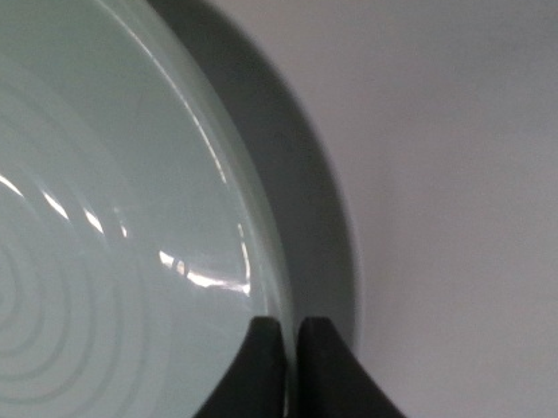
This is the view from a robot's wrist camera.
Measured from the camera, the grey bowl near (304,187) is 0.176 m away.
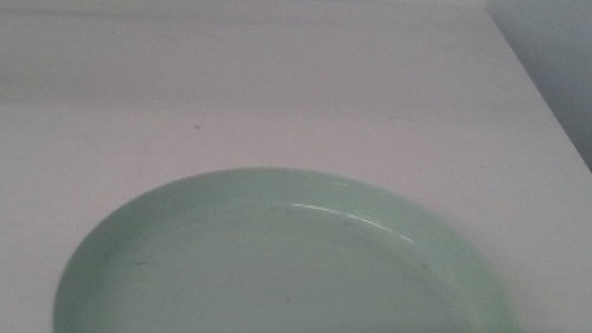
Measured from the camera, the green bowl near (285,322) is 0.304 m away.
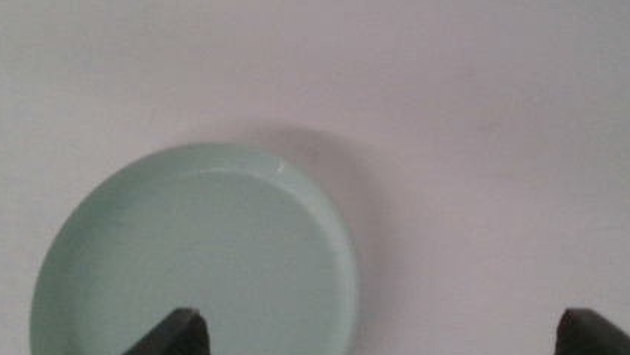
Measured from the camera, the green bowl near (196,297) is 0.414 m away.
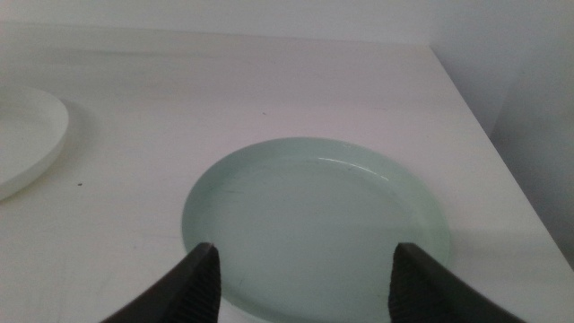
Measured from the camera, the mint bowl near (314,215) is 0.314 m away.
